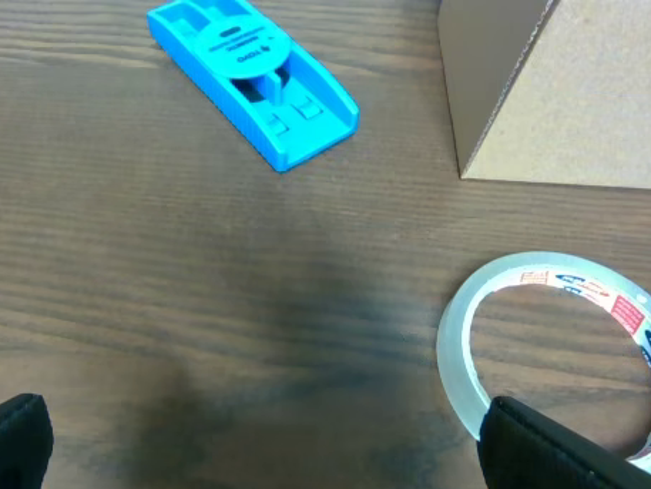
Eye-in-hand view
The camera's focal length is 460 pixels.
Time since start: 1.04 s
1. What lateral offset do the fingertips have to make up to be aligned with the box at (x=600, y=100)? No need to be exact.
Right by 13 centimeters.
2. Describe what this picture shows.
A blue plastic tool, part of a cardboard box and a roll of clear tape sit on a brown wooden surface, with dark gripper fingers at the bottom corners.
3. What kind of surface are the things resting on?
A brown wood-grain surface
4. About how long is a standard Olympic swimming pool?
50 metres
5. To aim at the box at (x=600, y=100), must I shift up or down in what my camera sees?
Up.
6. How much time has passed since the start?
1.04 seconds have passed since the start.
